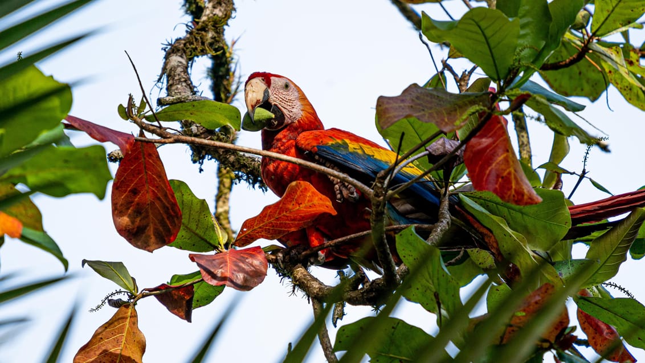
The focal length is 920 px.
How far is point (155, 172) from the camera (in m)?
1.286
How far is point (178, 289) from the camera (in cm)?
140.8
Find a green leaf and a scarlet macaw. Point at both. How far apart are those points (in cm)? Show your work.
Green leaf: pixel (531, 216), depth ≈ 136.5 cm
Scarlet macaw: pixel (330, 153), depth ≈ 165.9 cm
Difference across the image ≈ 31.3 cm
Depth difference = 165.9 - 136.5 = 29.4 cm
Total distance = sqrt(difference across the image^2 + depth difference^2) = sqrt(31.3^2 + 29.4^2) = 42.9 cm
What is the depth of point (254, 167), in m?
1.820
